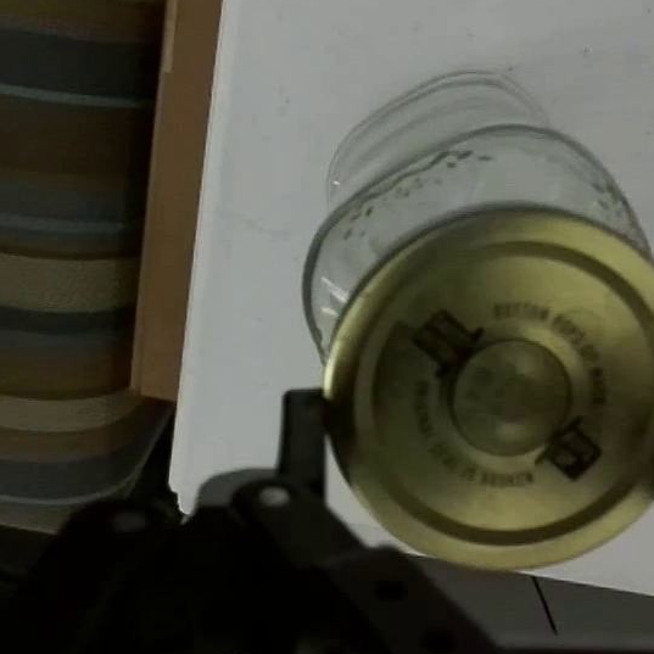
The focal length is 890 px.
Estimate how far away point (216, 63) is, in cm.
32.4
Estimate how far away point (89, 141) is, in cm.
38.5
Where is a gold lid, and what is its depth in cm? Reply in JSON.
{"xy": [509, 384], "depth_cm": 15.8}
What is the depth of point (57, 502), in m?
0.462
